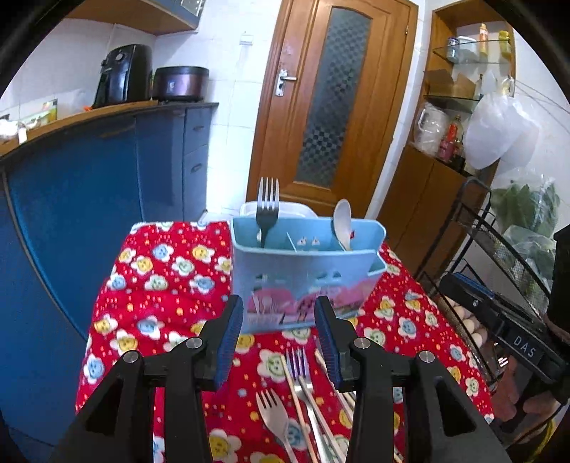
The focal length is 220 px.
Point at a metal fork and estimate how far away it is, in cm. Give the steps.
Pixel: (268, 203)
Edges: (256, 211), (278, 213)
Span in the image = √((278 - 256)² + (213 - 211)²) = 22 px
Physical span ≈ 2.4 cm
Depth = focal length · physical span / span in the image = 220 · 2.4 / 22 = 24.0 cm
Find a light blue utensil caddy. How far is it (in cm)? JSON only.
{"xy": [303, 263], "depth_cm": 20.2}
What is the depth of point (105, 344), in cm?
18.8
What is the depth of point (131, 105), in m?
0.426
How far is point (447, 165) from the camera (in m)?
0.802
